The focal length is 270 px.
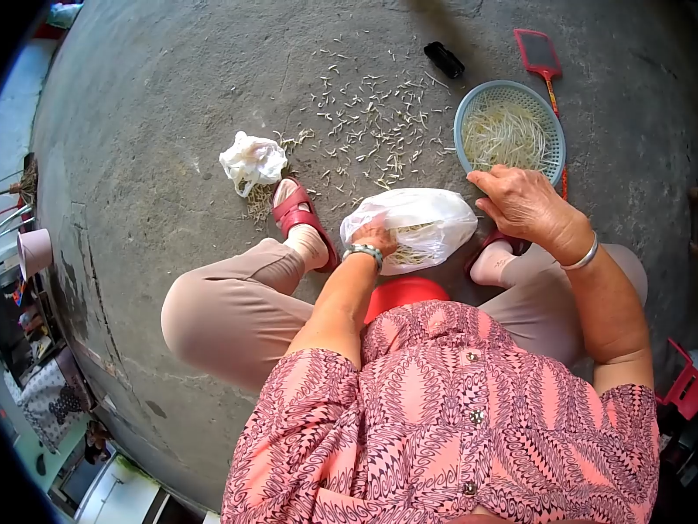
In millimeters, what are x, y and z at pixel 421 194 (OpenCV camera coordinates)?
(158, -150, 565)

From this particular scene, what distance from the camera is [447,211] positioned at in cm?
56.2

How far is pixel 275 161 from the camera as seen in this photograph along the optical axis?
0.618 meters

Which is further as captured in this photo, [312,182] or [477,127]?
[312,182]

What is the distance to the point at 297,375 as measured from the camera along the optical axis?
0.222 metres

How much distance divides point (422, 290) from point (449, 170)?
0.304 metres

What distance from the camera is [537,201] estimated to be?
0.225 metres

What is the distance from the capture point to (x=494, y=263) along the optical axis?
1.807 ft

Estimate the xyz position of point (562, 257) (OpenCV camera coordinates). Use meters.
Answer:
(0.219, -0.004, 0.211)

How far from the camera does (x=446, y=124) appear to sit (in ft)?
1.852

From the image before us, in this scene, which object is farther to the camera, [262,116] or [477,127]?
[262,116]

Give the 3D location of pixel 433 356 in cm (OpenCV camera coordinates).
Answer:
(7.7, 8.9, 23.2)

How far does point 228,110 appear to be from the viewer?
62.6cm

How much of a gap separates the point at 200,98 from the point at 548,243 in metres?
0.936

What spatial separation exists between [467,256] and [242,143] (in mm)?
645

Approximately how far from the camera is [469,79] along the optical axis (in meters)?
0.520

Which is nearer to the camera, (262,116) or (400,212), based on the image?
(400,212)

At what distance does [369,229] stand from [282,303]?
0.262 meters

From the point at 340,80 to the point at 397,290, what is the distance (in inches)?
21.83

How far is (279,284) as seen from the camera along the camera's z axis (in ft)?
1.338

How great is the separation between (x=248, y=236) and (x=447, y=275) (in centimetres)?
56.1
